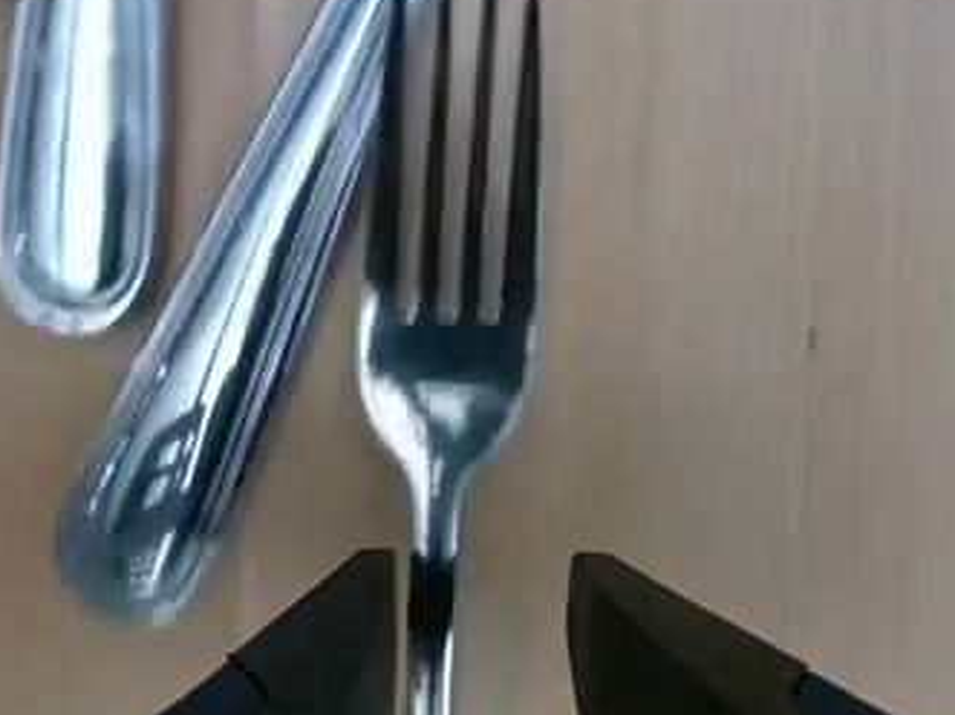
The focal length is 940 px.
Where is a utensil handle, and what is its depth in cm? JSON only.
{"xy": [151, 497], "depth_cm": 11.5}
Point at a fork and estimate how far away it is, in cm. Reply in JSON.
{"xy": [448, 358], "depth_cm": 11.2}
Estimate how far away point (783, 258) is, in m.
0.108
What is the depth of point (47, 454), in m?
0.117
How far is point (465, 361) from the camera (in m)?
0.112
